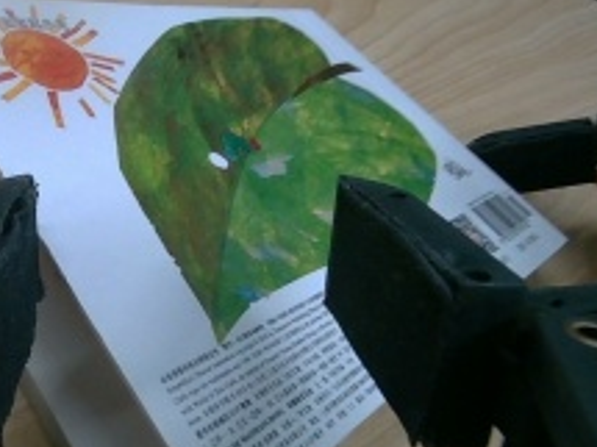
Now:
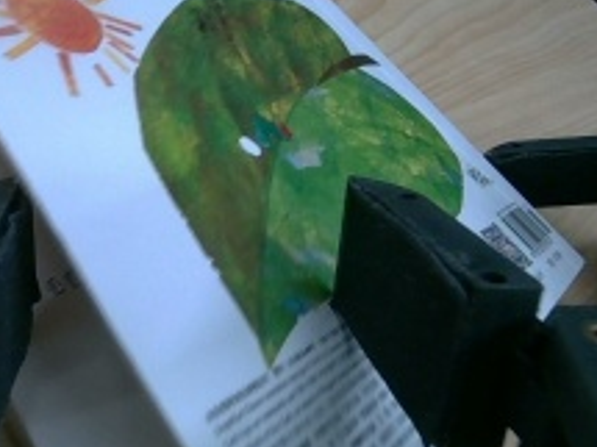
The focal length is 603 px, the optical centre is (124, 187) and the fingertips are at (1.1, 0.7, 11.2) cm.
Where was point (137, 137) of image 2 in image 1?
[114, 159]
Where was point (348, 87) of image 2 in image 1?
[323, 97]
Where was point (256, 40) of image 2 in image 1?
[234, 62]
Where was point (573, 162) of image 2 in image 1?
[550, 146]
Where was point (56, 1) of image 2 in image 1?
[47, 46]
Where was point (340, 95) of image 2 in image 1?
[314, 106]
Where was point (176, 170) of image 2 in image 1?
[148, 185]
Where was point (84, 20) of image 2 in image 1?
[72, 61]
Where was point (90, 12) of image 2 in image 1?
[77, 53]
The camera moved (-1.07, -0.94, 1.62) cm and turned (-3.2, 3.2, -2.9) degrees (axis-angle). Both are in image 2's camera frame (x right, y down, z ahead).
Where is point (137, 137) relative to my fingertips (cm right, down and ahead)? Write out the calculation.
Same point in image 1: (114, 159)
Lens distortion: small
Corrected for the turn = (114, 159) rotated by (3.2, -3.2, 2.9) degrees = (82, 124)
Parallax in x = 82 - 137 = -55 px
Pixels from centre = 82 - 124 = -42 px
Depth = (focal length * move right - pixels from centre * move ahead) / parallax = (603 * (-1.07) - (-42) * 1.62) / (-55) = (-645.21 - (-68.04)) / (-55) = -577.17 / (-55) = 10.5 cm
Right of the camera = (x - centre x) * depth / focal length = (137 - 124) * 10.5 / 603 = 0.2 cm
Down from the camera = (y - centre y) * depth / focal length = (137 - 187) * 10.5 / 603 = -0.9 cm
From the fingertips = (right, down, depth) - fingertips = (0.2, -0.9, 10.5) - (1.1, 0.7, 11.2) = (-0.9, -1.6, -0.7) cm
Between the fingers? maybe
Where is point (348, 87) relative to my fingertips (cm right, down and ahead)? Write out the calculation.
Same point in image 1: (323, 97)
Lens distortion: small
Corrected for the turn = (323, 97) rotated by (3.2, -3.2, 2.9) degrees = (293, 73)
Parallax in x = 293 - 348 = -55 px
Pixels from centre = 293 - 124 = 169 px
Depth = (focal length * move right - pixels from centre * move ahead) / parallax = (603 * (-1.07) - 169 * 1.62) / (-55) = (-645.21 - 273.78) / (-55) = -918.99 / (-55) = 16.7 cm
Right of the camera = (x - centre x) * depth / focal length = (348 - 124) * 16.7 / 603 = 6.2 cm
Down from the camera = (y - centre y) * depth / focal length = (87 - 187) * 16.7 / 603 = -2.8 cm
From the fingertips = (right, down, depth) - fingertips = (6.2, -2.8, 16.7) - (1.1, 0.7, 11.2) = (5.1, -3.5, 5.5) cm
Between the fingers? no
